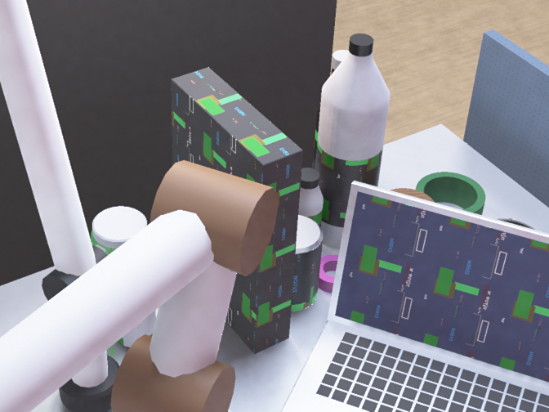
1. I'd like the distance from the camera to the bottle at x=350, y=132. Give it in cm.
~139cm.
2. Between pixel x=481, y=382 and pixel x=26, y=35, which is nearer the lens?
Pixel x=26, y=35.
3. How far off is pixel x=310, y=384 from whoever took this picture? Give it in cm.
~131cm.
4. camera to pixel x=336, y=381 distance pls
Give it in cm.
~132cm.
5. Which sits closer to the camera, pixel x=142, y=70 or pixel x=110, y=381, in this frame?
Pixel x=110, y=381.
